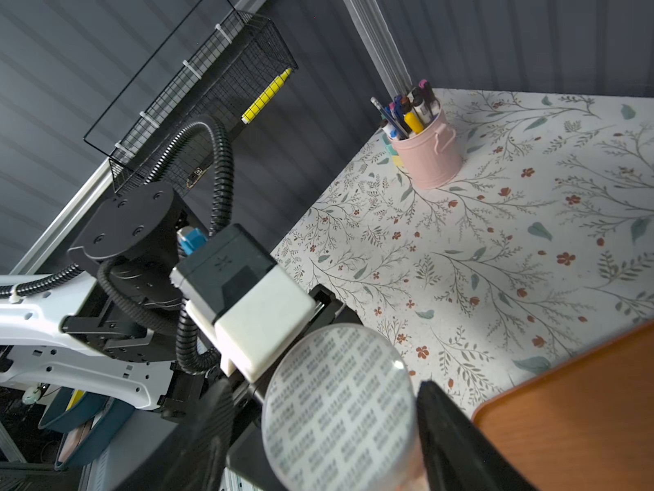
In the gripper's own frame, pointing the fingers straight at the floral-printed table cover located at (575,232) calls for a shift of 11.7 inches to the right and 2.0 inches down.
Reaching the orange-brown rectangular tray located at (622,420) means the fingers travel 10.0 inches to the right, 5.8 inches down and 3.4 inches forward.
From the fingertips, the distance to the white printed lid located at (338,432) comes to 0.6 inches.
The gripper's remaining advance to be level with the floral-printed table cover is 9.5 inches.
